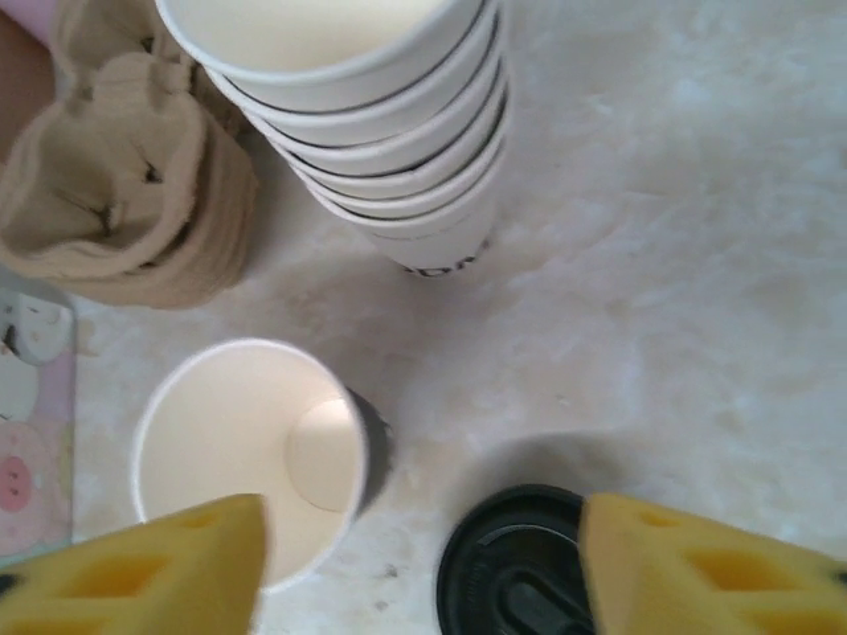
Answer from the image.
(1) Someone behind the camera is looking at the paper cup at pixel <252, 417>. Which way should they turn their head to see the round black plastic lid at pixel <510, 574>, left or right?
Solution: right
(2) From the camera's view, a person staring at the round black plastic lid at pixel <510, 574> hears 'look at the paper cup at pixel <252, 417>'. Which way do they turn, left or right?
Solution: left
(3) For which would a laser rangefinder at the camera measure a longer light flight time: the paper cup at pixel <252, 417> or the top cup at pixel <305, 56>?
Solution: the paper cup
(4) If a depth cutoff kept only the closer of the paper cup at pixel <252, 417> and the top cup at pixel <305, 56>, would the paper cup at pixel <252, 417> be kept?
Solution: no
